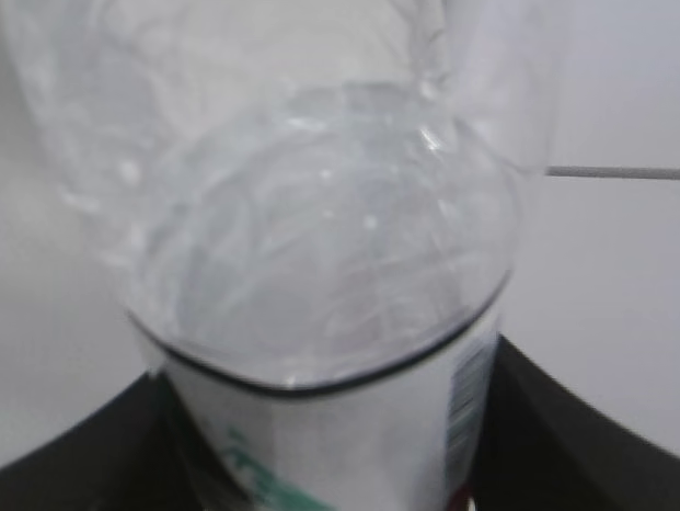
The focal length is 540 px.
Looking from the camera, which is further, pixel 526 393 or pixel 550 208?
pixel 550 208

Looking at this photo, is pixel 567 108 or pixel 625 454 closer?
pixel 625 454

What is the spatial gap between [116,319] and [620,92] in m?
0.29

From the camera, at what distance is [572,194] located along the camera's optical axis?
296 mm

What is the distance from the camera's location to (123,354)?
0.809ft

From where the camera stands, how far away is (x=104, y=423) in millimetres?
79

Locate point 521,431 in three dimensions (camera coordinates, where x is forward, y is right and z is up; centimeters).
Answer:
(7.7, 2.6, -2.5)

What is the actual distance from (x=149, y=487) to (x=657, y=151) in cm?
30.9

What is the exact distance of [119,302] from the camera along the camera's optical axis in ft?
0.81

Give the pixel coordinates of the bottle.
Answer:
(321, 264)

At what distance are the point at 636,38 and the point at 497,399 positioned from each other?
293 millimetres

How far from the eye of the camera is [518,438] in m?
0.08

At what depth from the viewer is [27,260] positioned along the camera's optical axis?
8.29 inches

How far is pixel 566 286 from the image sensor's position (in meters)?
0.28

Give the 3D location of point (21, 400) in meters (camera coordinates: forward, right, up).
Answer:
(0.213, -0.123, -0.056)

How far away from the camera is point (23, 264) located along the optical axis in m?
0.21

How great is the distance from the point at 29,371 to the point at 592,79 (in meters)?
0.32

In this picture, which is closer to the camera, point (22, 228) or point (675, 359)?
point (22, 228)
